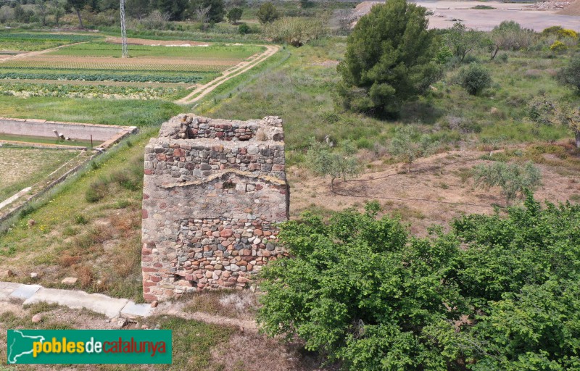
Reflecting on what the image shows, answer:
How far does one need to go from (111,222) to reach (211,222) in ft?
18.5

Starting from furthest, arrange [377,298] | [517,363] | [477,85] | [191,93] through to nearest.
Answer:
[191,93], [477,85], [377,298], [517,363]

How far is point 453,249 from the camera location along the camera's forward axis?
27.4ft

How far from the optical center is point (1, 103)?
33594 mm

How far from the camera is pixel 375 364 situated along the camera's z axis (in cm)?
696

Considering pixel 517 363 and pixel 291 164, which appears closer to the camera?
pixel 517 363

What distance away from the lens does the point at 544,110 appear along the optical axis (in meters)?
23.2

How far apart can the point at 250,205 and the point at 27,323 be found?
5.06m

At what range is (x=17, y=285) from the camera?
10.6m

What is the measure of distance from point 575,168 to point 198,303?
16510mm

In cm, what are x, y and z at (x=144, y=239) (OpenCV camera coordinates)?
(-305, 113, 970)

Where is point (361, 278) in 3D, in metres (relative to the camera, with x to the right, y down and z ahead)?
(1.16, 1.51, 7.49)

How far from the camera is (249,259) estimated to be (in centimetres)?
986

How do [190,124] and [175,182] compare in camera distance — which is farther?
[190,124]

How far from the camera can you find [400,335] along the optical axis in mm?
7145

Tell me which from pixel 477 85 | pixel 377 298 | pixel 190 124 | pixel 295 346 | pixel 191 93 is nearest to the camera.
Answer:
pixel 377 298

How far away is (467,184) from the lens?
678 inches

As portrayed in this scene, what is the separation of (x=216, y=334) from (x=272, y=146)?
3.87m

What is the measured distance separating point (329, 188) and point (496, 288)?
9645 mm

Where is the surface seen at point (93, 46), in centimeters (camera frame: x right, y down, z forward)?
(-2880, -2031, 6769)

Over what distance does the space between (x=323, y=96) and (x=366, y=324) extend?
25176mm

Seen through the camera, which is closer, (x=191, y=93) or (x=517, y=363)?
(x=517, y=363)

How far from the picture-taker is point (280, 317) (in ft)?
25.7
